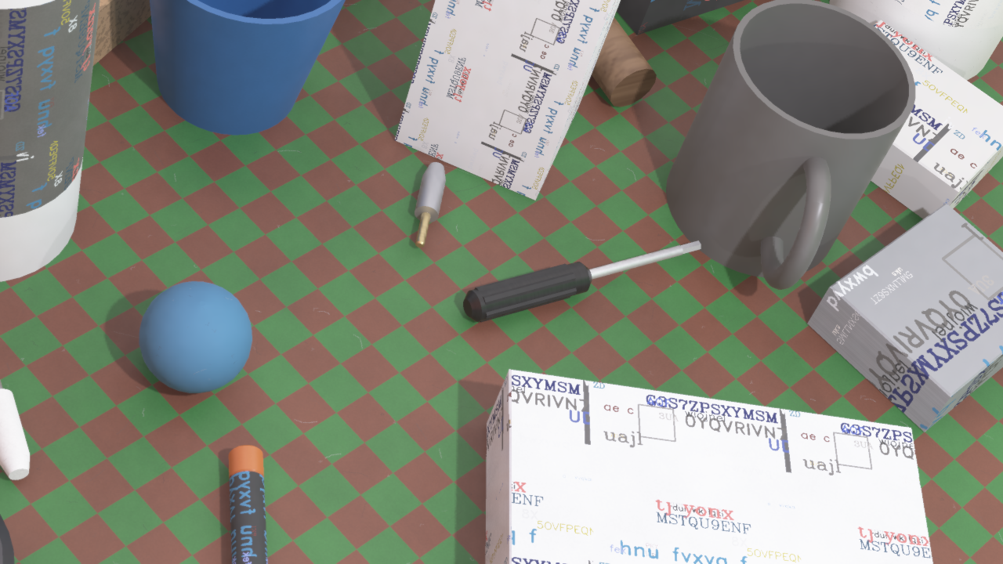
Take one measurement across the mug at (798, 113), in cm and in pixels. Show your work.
Real size ≈ 12.3 cm
Edge pixels: (714, 260), (855, 15)
Size in the image = √((855 - 714)² + (260 - 15)²) = 283 px
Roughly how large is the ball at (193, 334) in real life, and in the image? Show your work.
Real size ≈ 4.2 cm
Edge pixels: (164, 290), (226, 383)
Size in the image = √((226 - 164)² + (383 - 290)²) = 112 px
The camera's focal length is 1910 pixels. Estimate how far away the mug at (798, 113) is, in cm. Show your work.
Depth = focal length × real size / size in the image = 1910 × 12.3 / 283 = 83.0 cm
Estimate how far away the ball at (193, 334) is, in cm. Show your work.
Depth = focal length × real size / size in the image = 1910 × 4.2 / 112 = 71.6 cm
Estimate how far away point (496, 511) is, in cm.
71.9
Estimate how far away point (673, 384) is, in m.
0.801
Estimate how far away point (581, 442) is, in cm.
72.2
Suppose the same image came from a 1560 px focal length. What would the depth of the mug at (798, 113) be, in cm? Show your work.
Depth = focal length × real size / size in the image = 1560 × 12.3 / 283 = 67.8 cm
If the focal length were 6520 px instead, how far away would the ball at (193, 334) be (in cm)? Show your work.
Depth = focal length × real size / size in the image = 6520 × 4.2 / 112 = 244.5 cm
